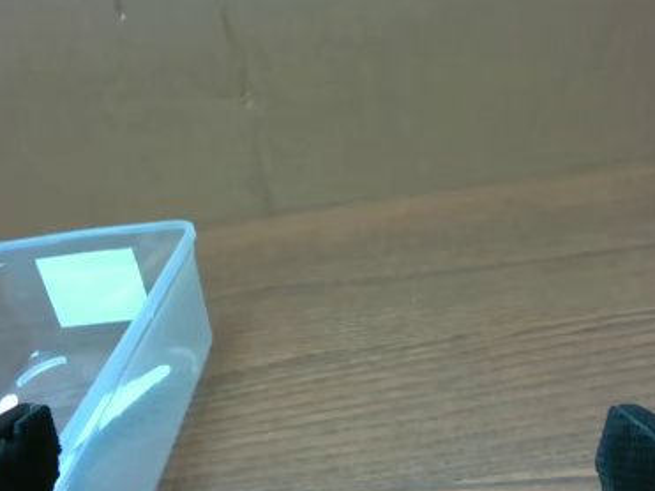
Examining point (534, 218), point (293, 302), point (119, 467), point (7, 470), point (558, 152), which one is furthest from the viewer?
point (558, 152)

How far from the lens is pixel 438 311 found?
43.1cm

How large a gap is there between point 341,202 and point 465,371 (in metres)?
0.303

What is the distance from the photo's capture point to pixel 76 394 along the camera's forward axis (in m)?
0.417

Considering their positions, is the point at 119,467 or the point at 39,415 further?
the point at 119,467

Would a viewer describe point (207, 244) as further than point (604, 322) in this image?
Yes

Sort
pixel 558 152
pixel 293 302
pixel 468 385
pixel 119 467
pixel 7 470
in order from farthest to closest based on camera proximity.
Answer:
pixel 558 152, pixel 293 302, pixel 468 385, pixel 119 467, pixel 7 470

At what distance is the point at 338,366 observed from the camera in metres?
0.398

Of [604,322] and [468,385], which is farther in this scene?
[604,322]

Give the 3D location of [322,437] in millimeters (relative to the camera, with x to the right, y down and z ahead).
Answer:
(-3, 113, 343)

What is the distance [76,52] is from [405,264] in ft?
1.282

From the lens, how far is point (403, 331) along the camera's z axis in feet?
1.374

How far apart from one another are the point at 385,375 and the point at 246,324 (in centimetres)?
13.3

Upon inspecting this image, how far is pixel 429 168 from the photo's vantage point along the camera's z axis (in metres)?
0.612

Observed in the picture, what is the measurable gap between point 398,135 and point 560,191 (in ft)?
0.563

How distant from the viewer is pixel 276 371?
1.323 feet

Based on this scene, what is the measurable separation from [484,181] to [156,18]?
0.375 metres

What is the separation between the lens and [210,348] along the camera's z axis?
1.444ft

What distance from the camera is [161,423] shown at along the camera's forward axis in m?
0.341

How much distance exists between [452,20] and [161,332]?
0.398 m

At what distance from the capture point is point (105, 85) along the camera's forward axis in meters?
0.583

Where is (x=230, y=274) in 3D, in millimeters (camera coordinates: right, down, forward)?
(-91, 27, 538)

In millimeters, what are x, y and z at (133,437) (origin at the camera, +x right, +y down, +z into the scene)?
(-103, 101, 304)
